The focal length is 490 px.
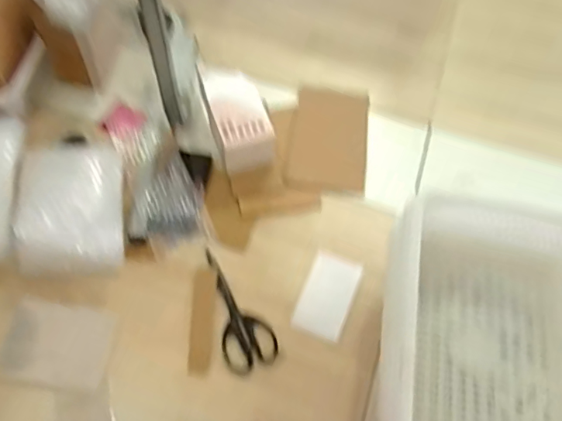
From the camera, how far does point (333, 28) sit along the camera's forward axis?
106.3cm

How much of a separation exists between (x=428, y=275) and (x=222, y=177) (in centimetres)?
37.7

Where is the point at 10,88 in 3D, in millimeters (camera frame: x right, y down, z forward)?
(-476, -215, 848)

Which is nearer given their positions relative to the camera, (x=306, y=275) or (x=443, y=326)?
(x=443, y=326)

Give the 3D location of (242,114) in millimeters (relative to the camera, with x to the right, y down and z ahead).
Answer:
(-64, -158, 815)

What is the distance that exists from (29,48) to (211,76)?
32.8 centimetres

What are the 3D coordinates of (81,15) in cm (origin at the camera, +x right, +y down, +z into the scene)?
(-33.8, -33.1, 82.3)

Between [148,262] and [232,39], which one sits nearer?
[148,262]

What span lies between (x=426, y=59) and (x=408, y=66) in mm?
44

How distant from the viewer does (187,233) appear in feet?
2.631

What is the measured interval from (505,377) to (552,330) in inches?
3.53

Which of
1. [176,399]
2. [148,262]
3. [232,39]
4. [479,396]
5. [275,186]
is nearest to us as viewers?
[479,396]

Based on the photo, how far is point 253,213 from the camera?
831mm

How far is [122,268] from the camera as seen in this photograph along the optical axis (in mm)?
761

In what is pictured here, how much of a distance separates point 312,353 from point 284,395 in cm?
7.1

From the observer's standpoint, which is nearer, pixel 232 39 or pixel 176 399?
pixel 176 399

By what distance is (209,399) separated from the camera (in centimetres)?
70.3

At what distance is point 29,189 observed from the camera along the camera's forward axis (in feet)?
2.450

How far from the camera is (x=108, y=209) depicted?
769 mm

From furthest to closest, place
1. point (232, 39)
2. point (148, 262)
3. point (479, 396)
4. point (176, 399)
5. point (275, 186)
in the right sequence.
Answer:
point (232, 39) → point (275, 186) → point (148, 262) → point (176, 399) → point (479, 396)

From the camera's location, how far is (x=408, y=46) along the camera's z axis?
1050mm

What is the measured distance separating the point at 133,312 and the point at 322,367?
0.295 meters

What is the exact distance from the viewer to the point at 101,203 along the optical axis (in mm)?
762
